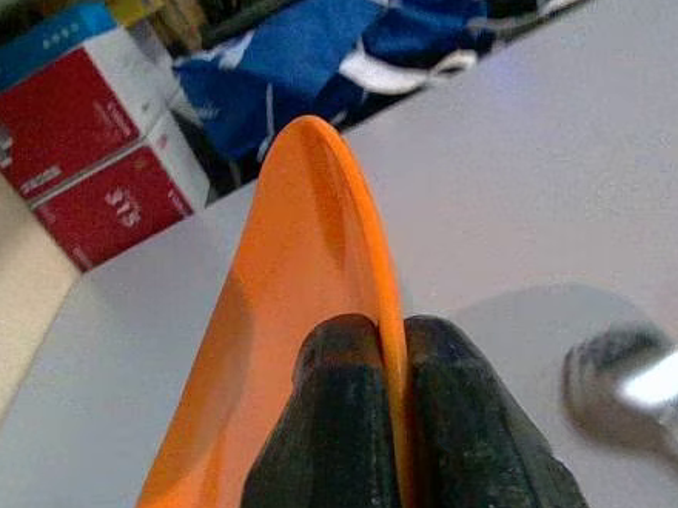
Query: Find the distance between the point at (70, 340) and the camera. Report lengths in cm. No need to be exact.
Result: 55
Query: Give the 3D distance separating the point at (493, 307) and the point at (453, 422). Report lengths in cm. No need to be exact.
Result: 25
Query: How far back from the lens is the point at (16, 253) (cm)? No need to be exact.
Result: 62
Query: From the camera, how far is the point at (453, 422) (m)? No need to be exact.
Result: 0.07
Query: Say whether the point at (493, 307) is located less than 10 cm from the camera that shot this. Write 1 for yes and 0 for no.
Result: 0
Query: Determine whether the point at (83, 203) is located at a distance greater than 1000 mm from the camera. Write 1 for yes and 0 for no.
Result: 0
